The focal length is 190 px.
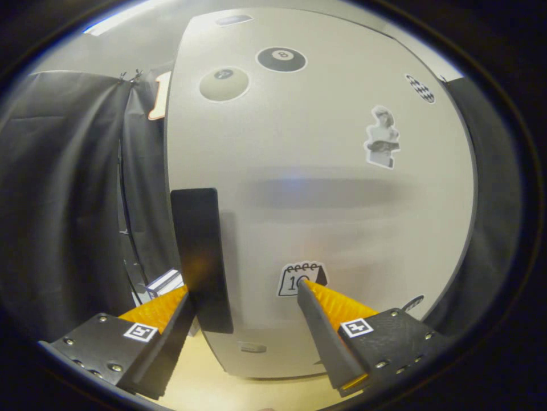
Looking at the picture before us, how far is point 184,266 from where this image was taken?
0.350ft

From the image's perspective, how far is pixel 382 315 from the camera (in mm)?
71

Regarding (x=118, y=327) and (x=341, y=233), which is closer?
(x=118, y=327)

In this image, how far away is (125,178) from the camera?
615 millimetres

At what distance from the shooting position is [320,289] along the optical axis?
12.3 centimetres

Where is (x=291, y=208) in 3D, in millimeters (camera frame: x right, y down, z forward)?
(13, 2, 133)

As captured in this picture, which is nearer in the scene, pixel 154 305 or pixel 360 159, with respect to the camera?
pixel 154 305

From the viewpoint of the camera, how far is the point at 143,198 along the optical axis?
64.8 centimetres

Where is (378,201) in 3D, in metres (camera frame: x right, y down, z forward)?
(0.086, -0.005, 0.137)

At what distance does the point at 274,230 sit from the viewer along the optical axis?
0.442ft

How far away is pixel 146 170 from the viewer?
641 mm

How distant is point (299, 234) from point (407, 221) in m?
0.106

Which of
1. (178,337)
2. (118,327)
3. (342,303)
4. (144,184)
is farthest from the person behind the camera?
(144,184)

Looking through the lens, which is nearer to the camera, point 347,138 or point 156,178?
point 347,138

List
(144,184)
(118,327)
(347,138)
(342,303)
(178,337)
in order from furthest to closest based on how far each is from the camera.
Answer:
(144,184) → (347,138) → (342,303) → (178,337) → (118,327)

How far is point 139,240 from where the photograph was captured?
674 mm

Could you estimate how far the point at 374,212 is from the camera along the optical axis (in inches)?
5.42

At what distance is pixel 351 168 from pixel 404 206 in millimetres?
68

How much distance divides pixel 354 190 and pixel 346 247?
0.052m

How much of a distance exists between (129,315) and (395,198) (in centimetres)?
21.5

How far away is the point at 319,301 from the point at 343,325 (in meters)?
0.036

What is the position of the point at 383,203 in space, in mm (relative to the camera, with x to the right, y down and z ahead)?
(92, -3, 137)
